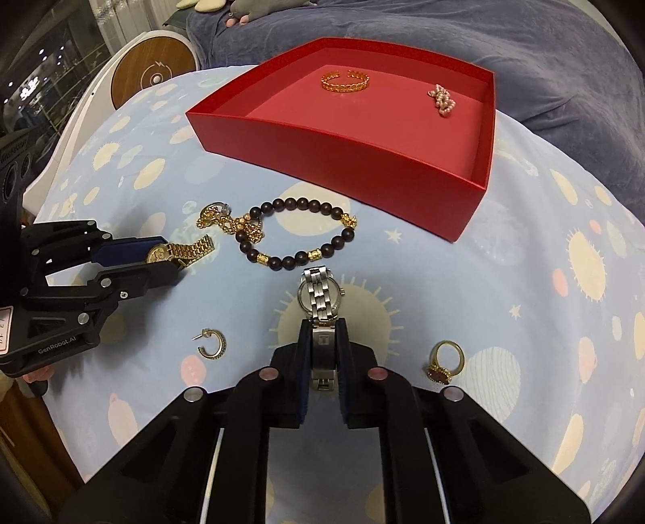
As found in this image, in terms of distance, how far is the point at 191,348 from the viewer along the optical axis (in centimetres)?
12.7

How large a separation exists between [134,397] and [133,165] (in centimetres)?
26.9

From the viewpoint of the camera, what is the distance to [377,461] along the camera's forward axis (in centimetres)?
9.3

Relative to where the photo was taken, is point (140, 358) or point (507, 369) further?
point (140, 358)

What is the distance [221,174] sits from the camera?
0.191 metres

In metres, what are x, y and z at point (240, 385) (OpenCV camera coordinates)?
(-0.027, 0.041, 0.071)

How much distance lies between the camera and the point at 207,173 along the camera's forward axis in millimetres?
194

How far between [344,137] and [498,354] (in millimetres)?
148

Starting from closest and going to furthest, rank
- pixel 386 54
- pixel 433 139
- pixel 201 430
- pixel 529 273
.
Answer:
pixel 201 430
pixel 529 273
pixel 433 139
pixel 386 54

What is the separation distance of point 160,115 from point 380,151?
15.29 inches

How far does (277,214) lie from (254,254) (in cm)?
3.5

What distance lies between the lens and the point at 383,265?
0.140 m

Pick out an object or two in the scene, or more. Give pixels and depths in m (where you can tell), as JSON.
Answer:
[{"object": "silver watch", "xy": [320, 298], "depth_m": 0.129}, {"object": "gold chain", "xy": [229, 225]}, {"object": "gold bangle", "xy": [345, 81]}, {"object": "gold ring", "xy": [445, 360]}, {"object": "gold watch", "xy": [179, 251], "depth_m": 0.147}, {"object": "red tray", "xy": [363, 157], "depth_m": 0.125}]

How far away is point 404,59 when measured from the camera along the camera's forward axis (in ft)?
0.740

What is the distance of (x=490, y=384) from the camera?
0.333 ft

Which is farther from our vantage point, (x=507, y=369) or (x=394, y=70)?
(x=394, y=70)

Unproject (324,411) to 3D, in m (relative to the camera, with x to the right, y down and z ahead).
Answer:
(0.001, 0.075, 0.108)

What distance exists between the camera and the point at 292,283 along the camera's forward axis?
14.1 cm
